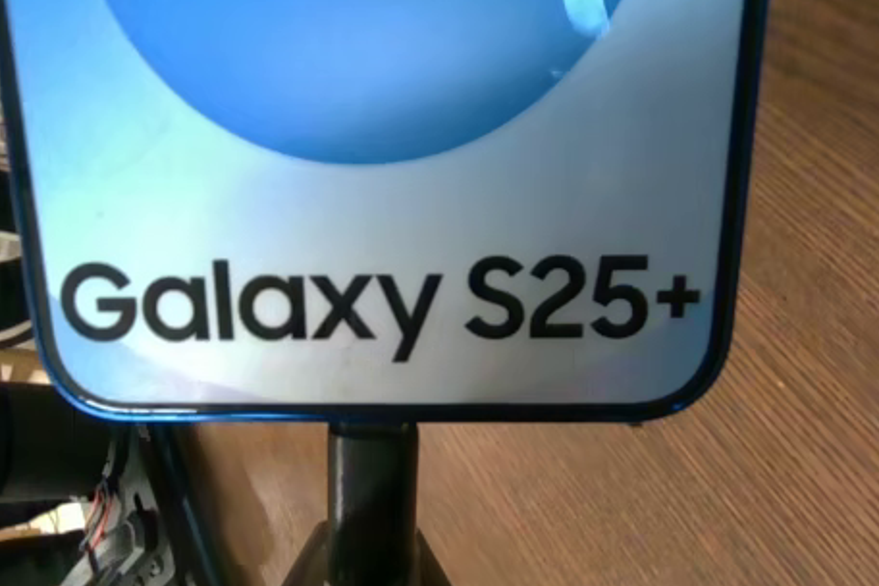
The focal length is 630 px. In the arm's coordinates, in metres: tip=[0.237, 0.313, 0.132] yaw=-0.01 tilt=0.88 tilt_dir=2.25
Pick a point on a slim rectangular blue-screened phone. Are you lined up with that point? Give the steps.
Slim rectangular blue-screened phone: pixel (378, 182)
Where the gripper would land, going straight down: (643, 504)
Gap right in the image ≈ 0.026 m (measured parallel to the ground, though from here the point appears left of the landing spot)
Gap up in the image ≈ 0.040 m
Image right, in the arm's axes = (cos(yaw), sin(yaw)) = (cos(-0.01), sin(-0.01)) = (1.000, -0.010)
Image up, in the arm's axes = (-sin(yaw), cos(yaw)) = (0.010, 1.000)
Move = gap right × image right + gap up × image up = 0.026 × (1.000, -0.010) + 0.040 × (0.010, 1.000) = (0.026, 0.040) m
New position = tip + move = (0.237, 0.313) + (0.026, 0.040) = (0.263, 0.353) m
Distance to move = √(0.026² + 0.040²) = 0.048 m
Lined up (within 0.02 m)? 0.048 ≥ 0.02, so no
